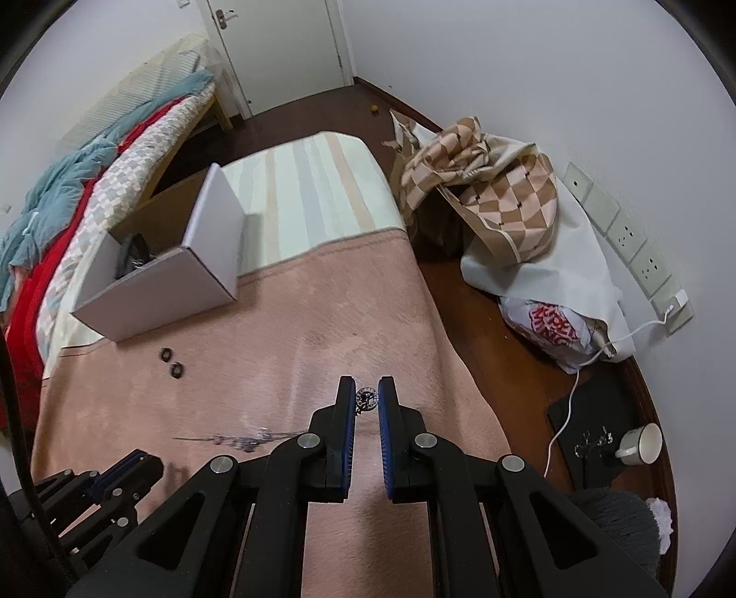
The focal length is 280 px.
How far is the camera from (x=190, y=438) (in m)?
0.163

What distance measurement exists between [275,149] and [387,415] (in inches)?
15.10

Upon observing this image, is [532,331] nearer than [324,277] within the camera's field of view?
No

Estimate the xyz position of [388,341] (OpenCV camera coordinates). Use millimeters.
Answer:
(14, 18, 181)

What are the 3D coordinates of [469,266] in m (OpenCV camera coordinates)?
(0.249, -0.112, 0.643)

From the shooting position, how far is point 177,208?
238mm

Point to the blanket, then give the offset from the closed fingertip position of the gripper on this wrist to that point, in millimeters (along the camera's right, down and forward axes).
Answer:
[239,441], offset (-84, 48, 30)

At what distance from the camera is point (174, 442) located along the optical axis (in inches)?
6.40

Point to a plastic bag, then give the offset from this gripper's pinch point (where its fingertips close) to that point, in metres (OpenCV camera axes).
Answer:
[506, 221], offset (0.289, -0.226, 0.385)

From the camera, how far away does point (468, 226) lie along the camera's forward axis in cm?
59.8

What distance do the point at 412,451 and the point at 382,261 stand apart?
16.2 centimetres

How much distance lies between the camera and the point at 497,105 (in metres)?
0.604

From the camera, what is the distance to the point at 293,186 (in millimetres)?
281

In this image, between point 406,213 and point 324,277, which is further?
point 406,213

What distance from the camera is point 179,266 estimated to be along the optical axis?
0.548ft

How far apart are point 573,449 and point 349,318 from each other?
1.907ft

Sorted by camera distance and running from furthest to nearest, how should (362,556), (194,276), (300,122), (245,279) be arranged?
(300,122), (245,279), (194,276), (362,556)

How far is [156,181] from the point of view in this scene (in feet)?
2.239

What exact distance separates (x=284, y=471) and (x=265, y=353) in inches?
5.43

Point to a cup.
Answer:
[641, 444]
